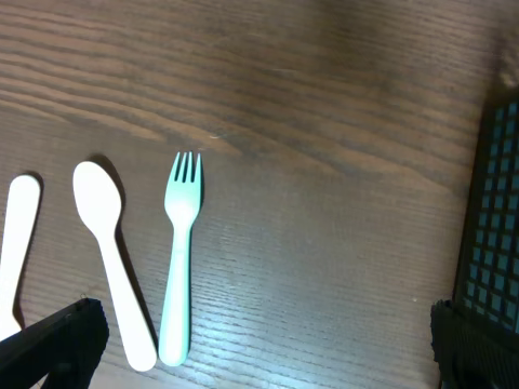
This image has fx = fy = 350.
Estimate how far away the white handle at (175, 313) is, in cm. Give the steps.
Actual size ≈ 10.2 cm
Opposite edges: (172, 365), (181, 230)
Size in pixels = sqrt((181 - 172)^2 + (365 - 230)^2) = 135 px
Depth = focal length * actual size / size in pixels = 350 * 10.2 / 135 = 26.4 cm
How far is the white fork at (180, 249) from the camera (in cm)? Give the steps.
Actual size ≈ 15.9 cm
Opposite edges: (176, 366), (184, 154)
Size in pixels = sqrt((184 - 176)^2 + (366 - 154)^2) = 212 px
Depth = focal length * actual size / size in pixels = 350 * 15.9 / 212 = 26.2 cm
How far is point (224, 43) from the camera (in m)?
0.267
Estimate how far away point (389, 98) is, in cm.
26.5
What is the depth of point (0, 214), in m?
0.269
